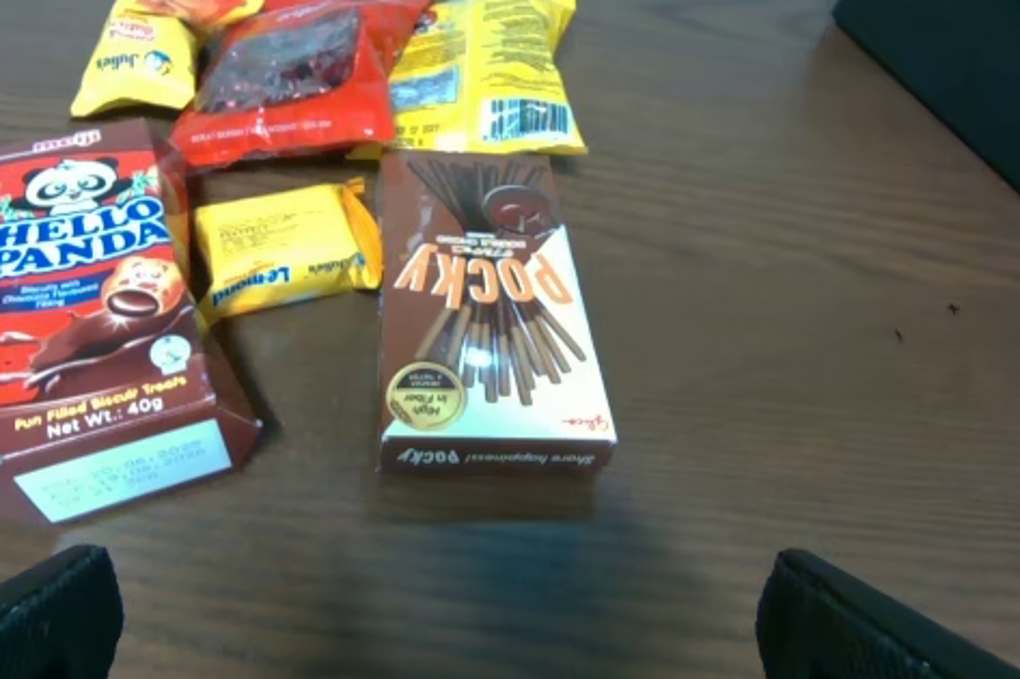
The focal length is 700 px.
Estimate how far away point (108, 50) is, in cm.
33.7
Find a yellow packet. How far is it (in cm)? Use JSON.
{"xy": [287, 242], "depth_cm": 26.5}
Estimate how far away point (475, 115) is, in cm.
32.4
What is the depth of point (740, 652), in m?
0.208
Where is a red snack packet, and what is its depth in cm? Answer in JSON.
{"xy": [292, 100], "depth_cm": 30.7}
